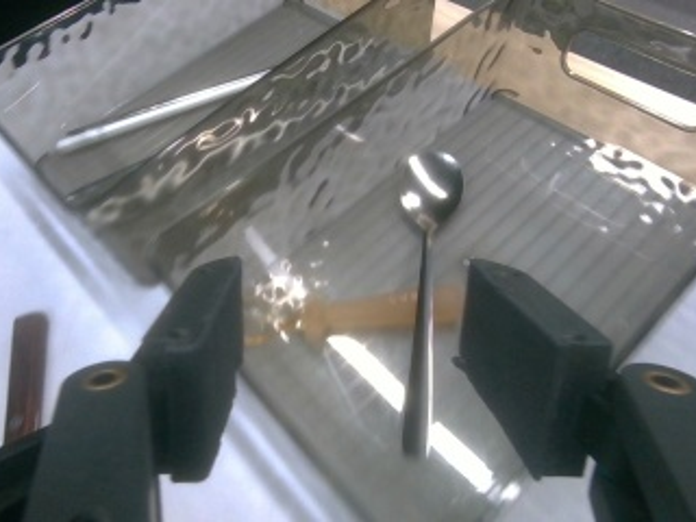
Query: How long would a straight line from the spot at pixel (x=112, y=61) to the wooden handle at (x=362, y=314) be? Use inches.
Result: Around 10.0 in, point to point.
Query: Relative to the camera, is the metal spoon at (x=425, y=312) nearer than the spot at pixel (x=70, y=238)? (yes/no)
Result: yes
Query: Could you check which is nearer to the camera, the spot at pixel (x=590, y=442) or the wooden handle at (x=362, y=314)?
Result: The spot at pixel (x=590, y=442).
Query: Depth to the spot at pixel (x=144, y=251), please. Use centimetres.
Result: The spot at pixel (x=144, y=251) sits about 24.3 cm away.
